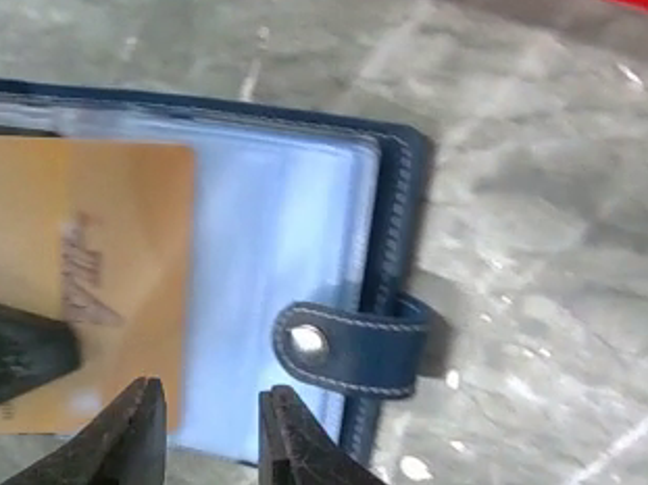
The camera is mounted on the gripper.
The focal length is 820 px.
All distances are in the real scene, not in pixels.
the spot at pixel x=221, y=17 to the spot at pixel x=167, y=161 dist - 4.9 centimeters.
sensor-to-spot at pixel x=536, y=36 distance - 18.6 centimeters.
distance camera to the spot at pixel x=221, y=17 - 23.2 centimeters.
